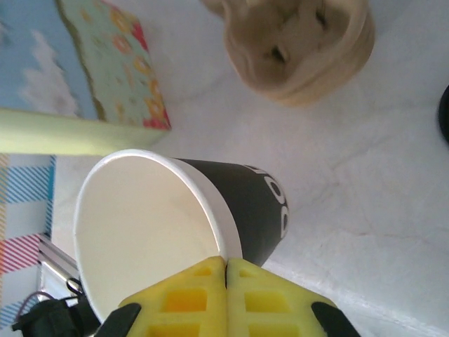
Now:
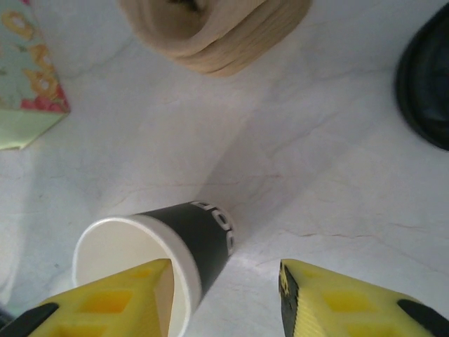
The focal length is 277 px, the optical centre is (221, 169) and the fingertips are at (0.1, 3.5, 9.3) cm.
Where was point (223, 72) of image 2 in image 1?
[299, 105]
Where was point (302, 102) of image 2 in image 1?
[360, 127]
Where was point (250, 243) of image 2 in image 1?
[312, 238]
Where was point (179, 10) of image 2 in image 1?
[271, 62]
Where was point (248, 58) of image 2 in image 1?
[319, 95]
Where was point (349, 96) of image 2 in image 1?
[401, 123]
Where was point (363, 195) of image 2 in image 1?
[411, 202]
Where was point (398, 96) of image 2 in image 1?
[441, 125]
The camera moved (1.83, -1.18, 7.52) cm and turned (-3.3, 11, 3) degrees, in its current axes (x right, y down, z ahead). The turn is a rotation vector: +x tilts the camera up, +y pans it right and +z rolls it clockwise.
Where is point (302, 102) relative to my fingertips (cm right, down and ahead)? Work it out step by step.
Same point in image 1: (360, 127)
Lens distortion: small
Without the rotation = (360, 127) rotated by (3.3, -11, -3) degrees = (297, 109)
Disparity in y = 109 - 102 = 7 px, too small to triangulate
Estimated depth ~ 21.6 cm
Right of the camera = (x - centre x) * depth / focal length = (302 - 221) * 21.6 / 277 = 6.3 cm
Down from the camera = (y - centre y) * depth / focal length = (102 - 169) * 21.6 / 277 = -5.2 cm
From the fingertips = (right, down, depth) - fingertips = (6.3, -5.2, 21.6) - (0.1, 3.5, 9.3) = (6.2, -8.7, 12.3) cm
Between the fingers? no
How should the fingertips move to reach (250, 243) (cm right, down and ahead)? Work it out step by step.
Same point in image 1: (312, 238)
Lens distortion: small
Without the rotation = (312, 238) rotated by (3.3, -11, -3) degrees = (258, 215)
Disparity in y = 215 - 243 = -28 px
Pixels from centre = 215 - 169 = 46 px
Depth = (focal length * move down - pixels from centre * move ahead) / disparity = (277 * (-1.18) - 46 * 7.52) / (-28) = (-326.86 - 345.92) / (-28) = -672.78 / (-28) = 24.0 cm
Right of the camera = (x - centre x) * depth / focal length = (250 - 221) * 24.0 / 277 = 2.5 cm
Down from the camera = (y - centre y) * depth / focal length = (243 - 169) * 24.0 / 277 = 6.4 cm
From the fingertips = (right, down, depth) - fingertips = (2.5, 6.4, 24.0) - (0.1, 3.5, 9.3) = (2.4, 2.9, 14.7) cm
Between the fingers? no
